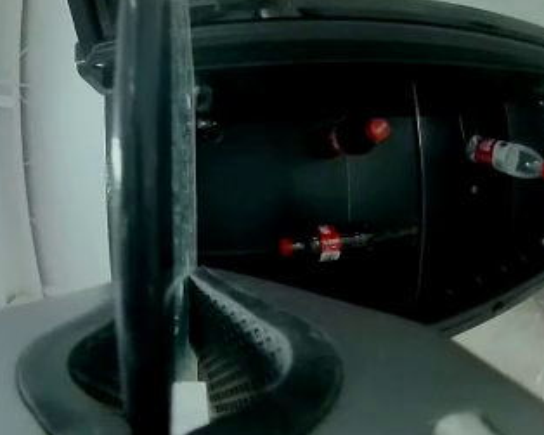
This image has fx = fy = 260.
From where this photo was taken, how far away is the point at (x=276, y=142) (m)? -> 0.473 m
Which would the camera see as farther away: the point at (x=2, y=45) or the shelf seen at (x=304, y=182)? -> The point at (x=2, y=45)
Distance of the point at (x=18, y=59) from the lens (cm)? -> 121.9 cm
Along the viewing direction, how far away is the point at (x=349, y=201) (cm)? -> 52.2 cm
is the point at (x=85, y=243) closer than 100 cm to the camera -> No
